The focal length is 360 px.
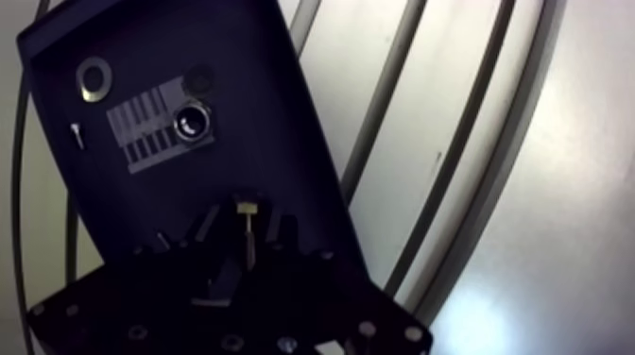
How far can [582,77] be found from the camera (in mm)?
164

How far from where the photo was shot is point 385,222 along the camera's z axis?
0.197m

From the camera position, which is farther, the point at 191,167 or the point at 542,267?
the point at 542,267

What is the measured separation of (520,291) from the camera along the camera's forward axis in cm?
20.7

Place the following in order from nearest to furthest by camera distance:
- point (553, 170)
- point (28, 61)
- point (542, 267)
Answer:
point (28, 61) → point (553, 170) → point (542, 267)

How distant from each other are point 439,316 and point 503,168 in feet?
0.322

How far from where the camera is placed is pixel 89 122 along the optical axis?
0.163 m

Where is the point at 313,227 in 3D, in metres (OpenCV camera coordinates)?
(0.000, 0.021, 0.190)

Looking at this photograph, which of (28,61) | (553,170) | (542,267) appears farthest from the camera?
(542,267)

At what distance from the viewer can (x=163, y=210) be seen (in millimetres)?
181

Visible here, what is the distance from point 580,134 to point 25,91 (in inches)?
13.33

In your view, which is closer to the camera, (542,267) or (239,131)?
(239,131)

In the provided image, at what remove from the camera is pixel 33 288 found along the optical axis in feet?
0.655

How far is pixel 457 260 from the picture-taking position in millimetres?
200

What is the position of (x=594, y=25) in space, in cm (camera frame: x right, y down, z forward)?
(17.1, -9.9, 15.4)

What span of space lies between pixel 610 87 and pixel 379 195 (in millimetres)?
170

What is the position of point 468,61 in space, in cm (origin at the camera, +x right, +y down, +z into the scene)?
(8.2, -6.7, 17.1)

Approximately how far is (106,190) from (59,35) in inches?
3.39

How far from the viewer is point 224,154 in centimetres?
17.5

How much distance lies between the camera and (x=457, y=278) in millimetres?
198

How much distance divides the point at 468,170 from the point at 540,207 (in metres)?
0.055

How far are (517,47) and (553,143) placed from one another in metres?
0.059

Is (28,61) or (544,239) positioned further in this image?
(544,239)
